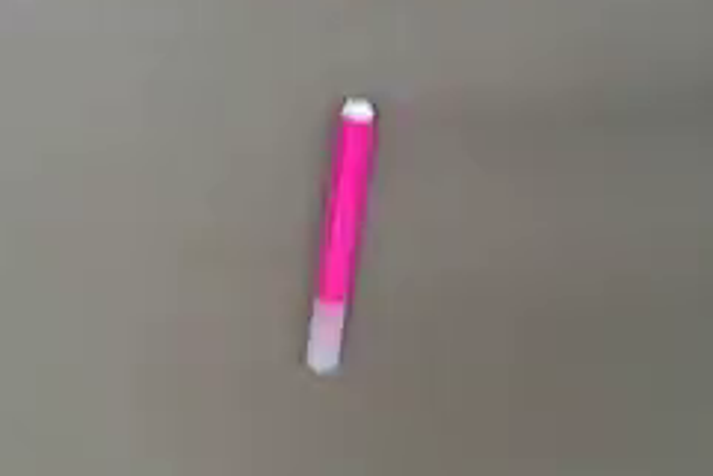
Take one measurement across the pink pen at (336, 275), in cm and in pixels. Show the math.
Actual span ≈ 13.4 cm
Edges: (322, 375), (362, 100)
Span in the image = sqrt((362 - 322)^2 + (375 - 100)^2) = 278 px
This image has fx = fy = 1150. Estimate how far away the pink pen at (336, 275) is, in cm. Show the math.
Distance = focal length * actual span / span in the image = 1150 * 13.4 / 278 = 55.4 cm
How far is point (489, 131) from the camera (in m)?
0.534
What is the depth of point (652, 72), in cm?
52.6
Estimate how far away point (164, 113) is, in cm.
53.5
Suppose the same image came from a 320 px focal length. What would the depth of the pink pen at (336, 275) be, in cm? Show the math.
Distance = focal length * actual span / span in the image = 320 * 13.4 / 278 = 15.4 cm
